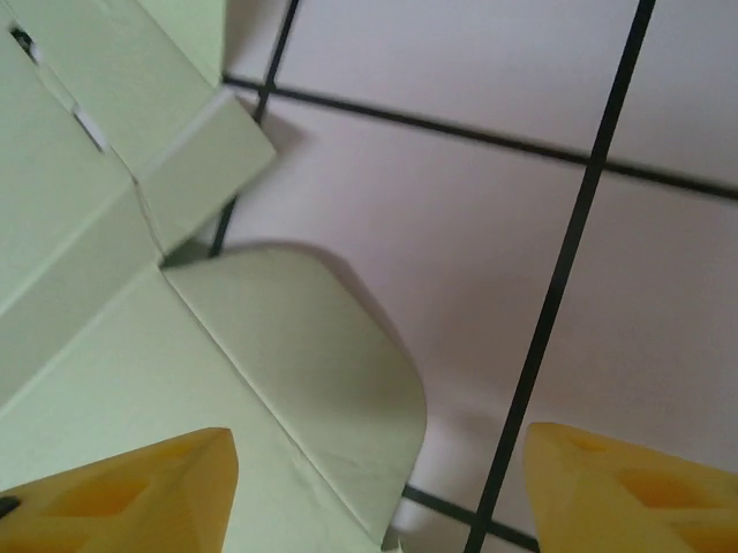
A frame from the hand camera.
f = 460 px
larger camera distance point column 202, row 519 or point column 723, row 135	point column 723, row 135
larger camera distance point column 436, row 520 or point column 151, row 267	point column 151, row 267
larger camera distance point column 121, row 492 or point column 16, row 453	point column 16, row 453
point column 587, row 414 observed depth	4.6 in
